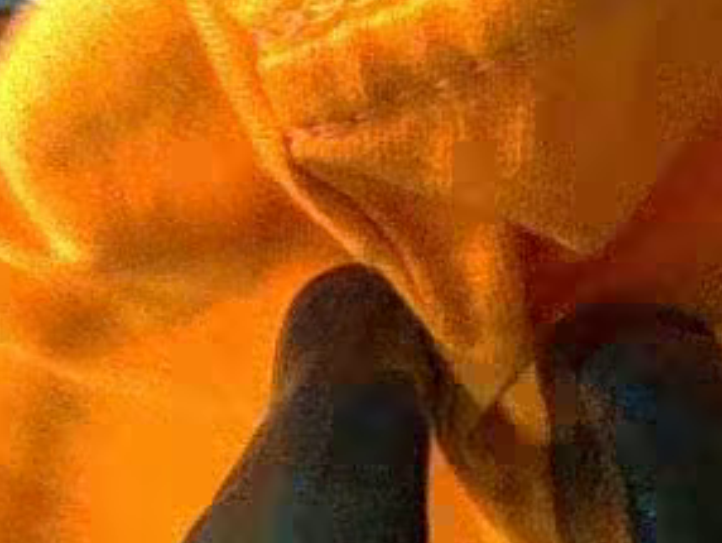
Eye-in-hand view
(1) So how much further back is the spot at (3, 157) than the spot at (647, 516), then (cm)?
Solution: 2.3 cm
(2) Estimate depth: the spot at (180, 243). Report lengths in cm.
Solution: 8.6 cm
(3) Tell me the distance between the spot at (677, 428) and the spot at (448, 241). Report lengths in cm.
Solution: 2.0 cm
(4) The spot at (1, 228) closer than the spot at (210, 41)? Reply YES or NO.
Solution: NO
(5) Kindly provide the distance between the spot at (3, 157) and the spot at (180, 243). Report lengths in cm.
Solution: 1.7 cm
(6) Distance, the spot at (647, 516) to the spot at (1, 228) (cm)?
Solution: 6.0 cm
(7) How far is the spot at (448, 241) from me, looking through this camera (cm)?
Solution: 7.2 cm
